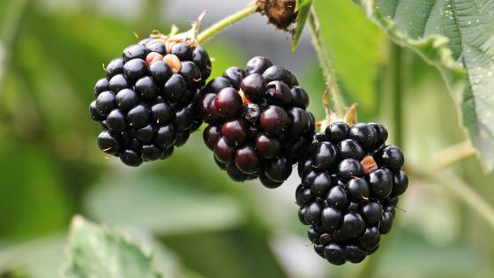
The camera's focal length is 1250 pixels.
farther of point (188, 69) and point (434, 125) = point (434, 125)
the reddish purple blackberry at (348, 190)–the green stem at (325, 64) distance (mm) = 32
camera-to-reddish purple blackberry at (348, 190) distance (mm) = 218
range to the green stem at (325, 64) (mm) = 241
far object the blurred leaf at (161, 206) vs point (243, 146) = blurred leaf at (161, 206)
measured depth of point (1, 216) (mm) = 392
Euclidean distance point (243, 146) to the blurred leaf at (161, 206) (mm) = 157
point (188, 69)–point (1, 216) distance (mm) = 182
